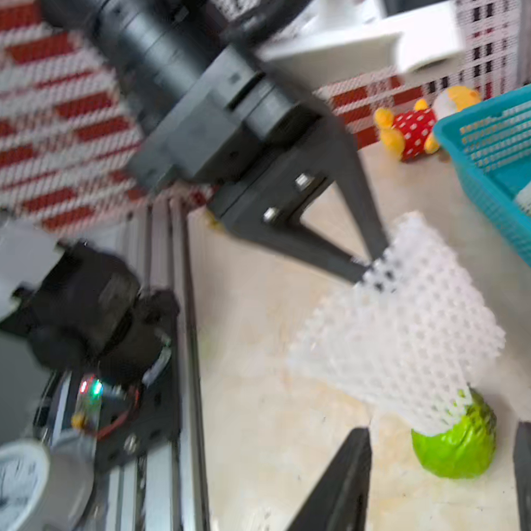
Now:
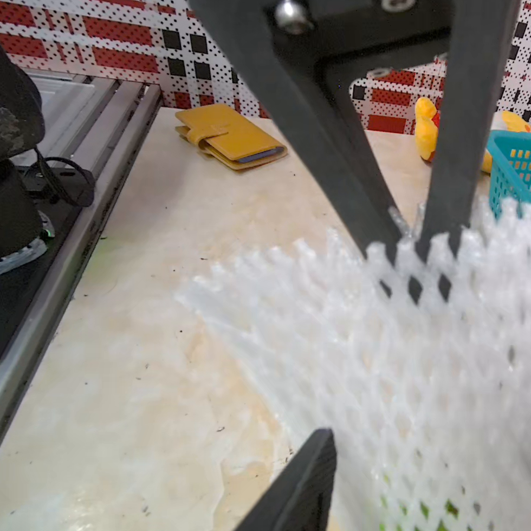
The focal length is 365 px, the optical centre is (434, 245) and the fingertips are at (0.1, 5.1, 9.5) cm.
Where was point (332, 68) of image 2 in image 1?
[292, 218]
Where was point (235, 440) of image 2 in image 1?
[334, 421]
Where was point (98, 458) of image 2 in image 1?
[260, 460]
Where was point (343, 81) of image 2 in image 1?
[300, 217]
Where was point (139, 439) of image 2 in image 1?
[278, 441]
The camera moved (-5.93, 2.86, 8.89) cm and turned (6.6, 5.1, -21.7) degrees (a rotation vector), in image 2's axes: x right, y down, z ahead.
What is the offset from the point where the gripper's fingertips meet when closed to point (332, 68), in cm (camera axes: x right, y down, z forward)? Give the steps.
Match in image 1: (292, 218)
Lens distortion: small, but non-square pixels can throw off triangulation
Estimated depth ≈ 8.9 cm
Right of the camera ≈ -2.5 cm
Down from the camera ≈ -4.0 cm
Offset = (right, down, depth) - fingertips = (-2.5, -4.0, 8.9) - (0.1, 5.1, 9.5) = (-2.6, -9.1, -0.6) cm
Between the fingers? no
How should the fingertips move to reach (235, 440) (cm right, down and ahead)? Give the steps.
Match in image 1: (334, 421)
Lens distortion: small, but non-square pixels can throw off triangulation
Estimated depth ≈ 23.5 cm
Right of the camera ≈ -12.9 cm
Down from the camera ≈ 11.8 cm
Offset = (right, down, depth) - fingertips = (-12.9, 11.8, 23.5) - (0.1, 5.1, 9.5) = (-13.0, 6.7, 14.0) cm
Between the fingers? no
